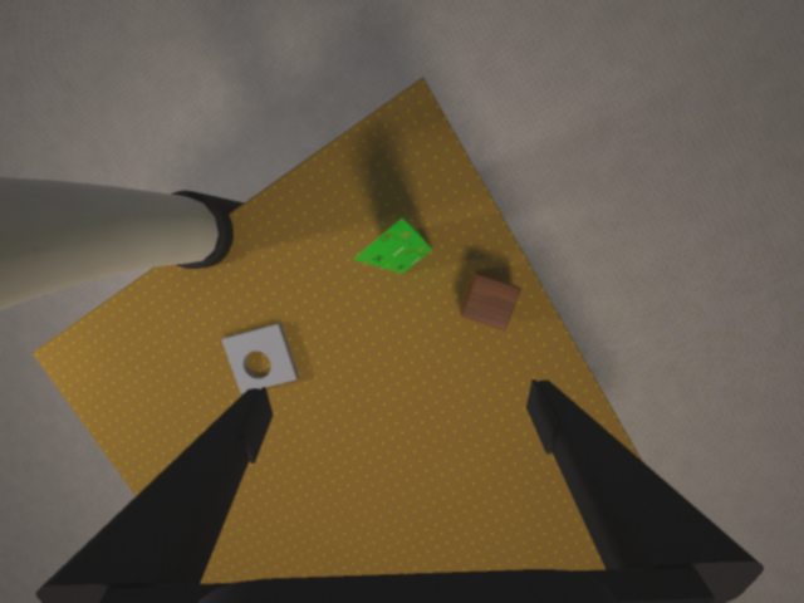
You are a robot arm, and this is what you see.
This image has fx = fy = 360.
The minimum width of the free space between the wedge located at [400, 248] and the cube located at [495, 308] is 52 millimetres.
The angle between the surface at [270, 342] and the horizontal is 0°.
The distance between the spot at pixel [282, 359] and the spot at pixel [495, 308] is 261 millimetres.
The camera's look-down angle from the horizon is 80°.
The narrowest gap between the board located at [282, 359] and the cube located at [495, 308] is 213 millimetres.
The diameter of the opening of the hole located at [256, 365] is 36 millimetres.
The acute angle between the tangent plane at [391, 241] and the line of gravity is 10°.
